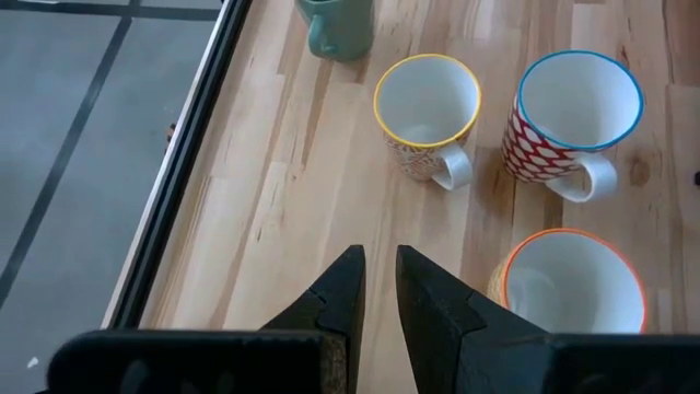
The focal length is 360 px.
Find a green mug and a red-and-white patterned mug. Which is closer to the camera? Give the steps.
Green mug: at (339, 20), depth ≈ 36.2 cm
Red-and-white patterned mug: at (576, 111), depth ≈ 30.0 cm
Depths: 30.0 < 36.2
Closer: red-and-white patterned mug
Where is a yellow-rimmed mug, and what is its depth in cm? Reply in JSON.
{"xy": [429, 91], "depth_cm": 32.5}
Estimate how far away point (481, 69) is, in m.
0.400
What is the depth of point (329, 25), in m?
0.368
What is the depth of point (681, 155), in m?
0.336
